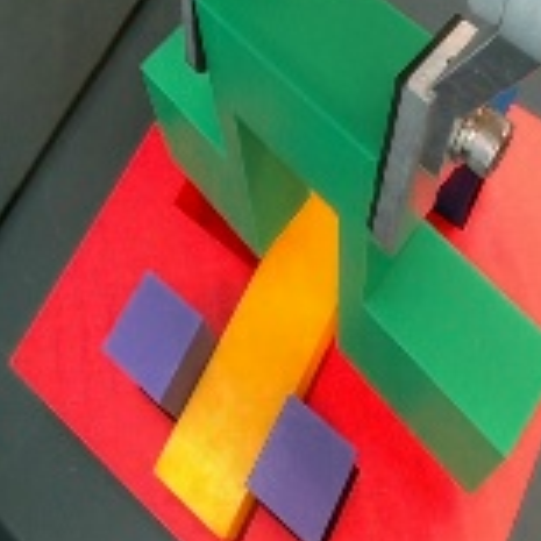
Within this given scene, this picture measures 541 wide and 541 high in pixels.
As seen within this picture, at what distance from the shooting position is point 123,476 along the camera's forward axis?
0.842 ft

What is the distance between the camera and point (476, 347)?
17.4 centimetres

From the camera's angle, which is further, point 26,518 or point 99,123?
point 99,123

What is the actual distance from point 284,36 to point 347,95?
0.023 meters

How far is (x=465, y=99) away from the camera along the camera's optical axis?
10.7 cm

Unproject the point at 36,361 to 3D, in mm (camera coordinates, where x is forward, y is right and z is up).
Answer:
(276, -118, -34)

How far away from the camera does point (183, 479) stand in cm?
22.9

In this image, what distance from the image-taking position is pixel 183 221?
0.947 ft

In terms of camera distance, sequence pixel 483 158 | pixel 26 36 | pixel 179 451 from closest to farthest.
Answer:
pixel 483 158 → pixel 179 451 → pixel 26 36

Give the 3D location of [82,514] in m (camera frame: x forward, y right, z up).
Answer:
(0.308, -0.105, -0.102)

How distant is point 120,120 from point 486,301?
0.274 m

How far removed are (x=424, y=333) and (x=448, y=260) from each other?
0.073 ft

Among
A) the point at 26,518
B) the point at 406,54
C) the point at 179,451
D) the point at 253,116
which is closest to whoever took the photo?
the point at 406,54

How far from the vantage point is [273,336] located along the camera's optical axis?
9.45 inches

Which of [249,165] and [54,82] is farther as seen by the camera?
[54,82]

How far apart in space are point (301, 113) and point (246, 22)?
2.6 cm

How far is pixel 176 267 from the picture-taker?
28.3 centimetres

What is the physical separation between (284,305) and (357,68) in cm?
11.6

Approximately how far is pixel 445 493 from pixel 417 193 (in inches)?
5.78

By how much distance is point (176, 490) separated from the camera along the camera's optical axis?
0.748 feet

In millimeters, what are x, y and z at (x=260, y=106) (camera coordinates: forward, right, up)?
(160, -3, 36)

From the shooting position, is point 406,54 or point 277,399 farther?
point 277,399

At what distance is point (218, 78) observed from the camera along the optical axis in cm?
17.2
